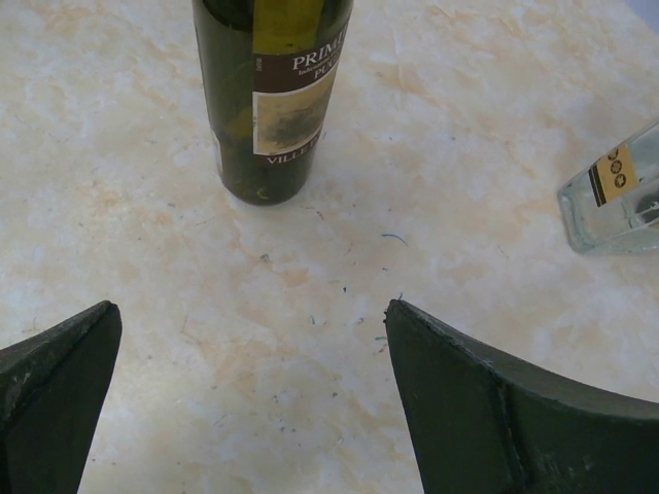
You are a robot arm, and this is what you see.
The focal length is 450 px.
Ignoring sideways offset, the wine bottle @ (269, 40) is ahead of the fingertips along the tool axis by 10.9 cm.
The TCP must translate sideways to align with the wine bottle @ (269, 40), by 0.6 cm right.
